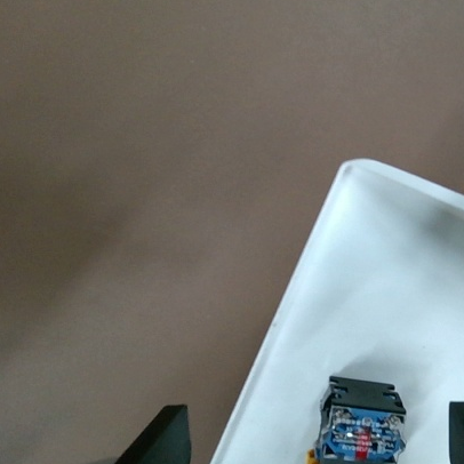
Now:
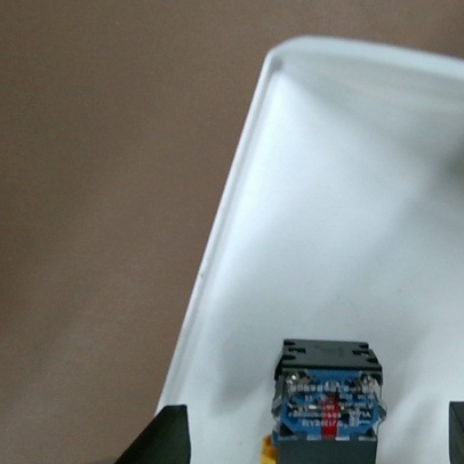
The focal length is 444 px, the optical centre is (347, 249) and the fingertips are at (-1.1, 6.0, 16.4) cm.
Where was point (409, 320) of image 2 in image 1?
[429, 371]
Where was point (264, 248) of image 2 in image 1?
[323, 306]
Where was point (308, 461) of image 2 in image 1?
out of view
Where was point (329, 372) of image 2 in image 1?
[366, 411]
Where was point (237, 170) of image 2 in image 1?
[311, 247]
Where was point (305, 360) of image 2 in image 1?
[348, 400]
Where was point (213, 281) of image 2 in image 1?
[281, 328]
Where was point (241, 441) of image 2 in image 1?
[287, 451]
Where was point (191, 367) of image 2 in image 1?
[257, 391]
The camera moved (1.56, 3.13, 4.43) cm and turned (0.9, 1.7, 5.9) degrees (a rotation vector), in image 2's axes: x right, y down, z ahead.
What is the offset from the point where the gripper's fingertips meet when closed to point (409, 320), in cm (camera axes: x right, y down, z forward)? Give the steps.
In image 1: (429, 371)
Lens distortion: small
Corrected for the turn = (429, 371) rotated by (-0.9, -1.7, -5.9) degrees = (428, 369)
Disparity in y = 369 - 320 = 49 px
Pixels from centre = 369 - 249 = 120 px
Depth = (focal length * move down - pixels from centre * move ahead) / disparity = (444 * 3.13 - 120 * 4.43) / 49 = (1389.72 - 531.6) / 49 = 858.12 / 49 = 17.5 cm
Right of the camera = (x - centre x) * depth / focal length = (409 - 347) * 17.5 / 444 = 2.4 cm
Down from the camera = (y - centre y) * depth / focal length = (320 - 249) * 17.5 / 444 = 2.8 cm
From the fingertips = (right, down, depth) - fingertips = (2.4, 2.8, 17.5) - (-1.1, 6.0, 16.4) = (3.5, -3.2, 1.1) cm
Is that point where the fingertips would close? no
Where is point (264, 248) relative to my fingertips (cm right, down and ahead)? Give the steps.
In image 1: (323, 306)
Lens distortion: small
Corrected for the turn = (323, 306) rotated by (-0.9, -1.7, -5.9) degrees = (316, 316)
Disparity in y = 316 - 248 = 68 px
Pixels from centre = 316 - 249 = 67 px
Depth = (focal length * move down - pixels from centre * move ahead) / disparity = (444 * 3.13 - 67 * 4.43) / 68 = (1389.72 - 296.81) / 68 = 1092.91 / 68 = 16.1 cm
Right of the camera = (x - centre x) * depth / focal length = (264 - 347) * 16.1 / 444 = -3.0 cm
Down from the camera = (y - centre y) * depth / focal length = (248 - 249) * 16.1 / 444 = 0.0 cm
From the fingertips = (right, down, depth) - fingertips = (-3.0, 0.0, 16.1) - (-1.1, 6.0, 16.4) = (-1.9, -6.0, -0.3) cm
Is that point where the fingertips would close? no
